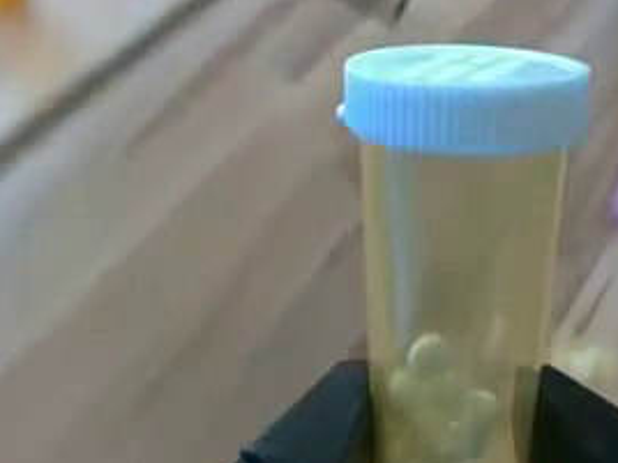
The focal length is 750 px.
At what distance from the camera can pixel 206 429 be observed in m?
0.376

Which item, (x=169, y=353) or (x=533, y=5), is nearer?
(x=169, y=353)

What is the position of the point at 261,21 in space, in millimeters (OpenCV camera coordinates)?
(-31, -146, 537)

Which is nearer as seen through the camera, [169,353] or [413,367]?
[413,367]

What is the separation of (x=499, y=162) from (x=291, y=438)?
0.037 m

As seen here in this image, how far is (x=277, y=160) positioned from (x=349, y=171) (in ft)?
0.146

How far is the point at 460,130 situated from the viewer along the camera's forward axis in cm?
7.8

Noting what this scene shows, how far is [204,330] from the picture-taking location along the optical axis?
405mm

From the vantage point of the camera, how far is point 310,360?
0.397 meters

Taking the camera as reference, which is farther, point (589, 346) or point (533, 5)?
point (533, 5)

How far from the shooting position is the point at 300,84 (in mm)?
504

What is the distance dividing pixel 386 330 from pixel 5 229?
0.387 metres

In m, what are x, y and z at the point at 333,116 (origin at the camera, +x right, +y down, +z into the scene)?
(0.017, -0.074, 0.490)

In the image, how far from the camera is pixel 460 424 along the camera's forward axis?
3.56 inches

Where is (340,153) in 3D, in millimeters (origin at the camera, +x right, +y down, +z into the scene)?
(21, -49, 474)

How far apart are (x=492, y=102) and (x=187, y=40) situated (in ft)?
1.547

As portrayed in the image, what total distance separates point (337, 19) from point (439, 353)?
0.481m

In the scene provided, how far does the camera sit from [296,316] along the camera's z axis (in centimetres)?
41.1

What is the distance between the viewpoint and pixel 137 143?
0.472m

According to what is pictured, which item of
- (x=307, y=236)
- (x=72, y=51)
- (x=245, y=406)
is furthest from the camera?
(x=307, y=236)

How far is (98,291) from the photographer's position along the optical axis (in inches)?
16.41

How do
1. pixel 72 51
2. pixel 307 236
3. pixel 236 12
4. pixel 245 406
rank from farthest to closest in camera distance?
pixel 236 12 → pixel 307 236 → pixel 245 406 → pixel 72 51
